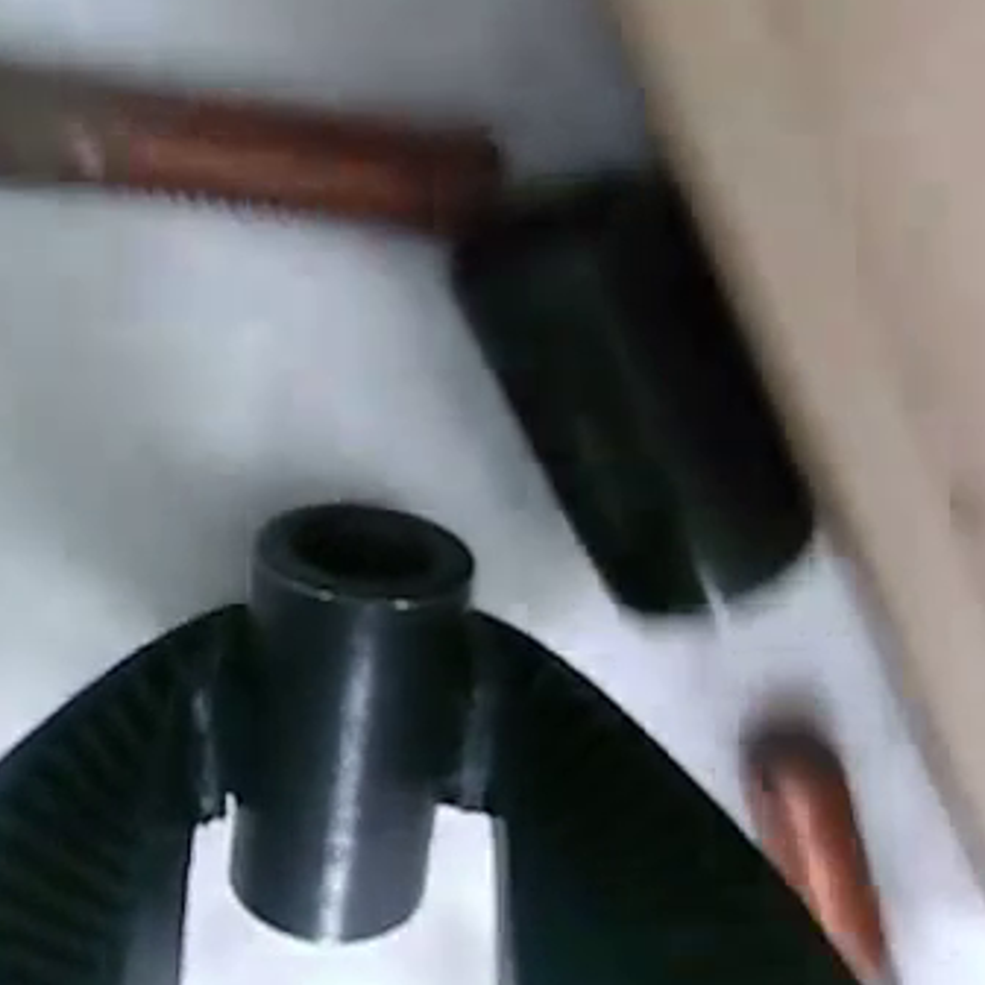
**Looking at the black sleeve, how wide is it in millimeters?**
26 millimetres

**which is nearer, the copper stub or the black sleeve**
The black sleeve

**Can you estimate how long the black sleeve is in millimeters?**
41 millimetres

**What's the straight distance from the black sleeve at (335, 834) over to the copper stub at (813, 834) in millimeters?**
56 millimetres

